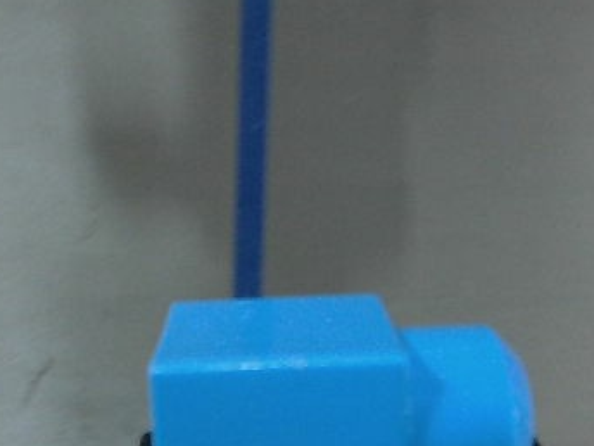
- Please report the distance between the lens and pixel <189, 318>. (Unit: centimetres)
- Approximately 14 centimetres.
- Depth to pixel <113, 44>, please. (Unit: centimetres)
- Approximately 26 centimetres.
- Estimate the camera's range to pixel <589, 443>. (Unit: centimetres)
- Approximately 33 centimetres.
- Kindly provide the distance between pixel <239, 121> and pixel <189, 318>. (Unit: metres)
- Approximately 0.15 metres.
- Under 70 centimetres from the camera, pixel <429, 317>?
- Yes.
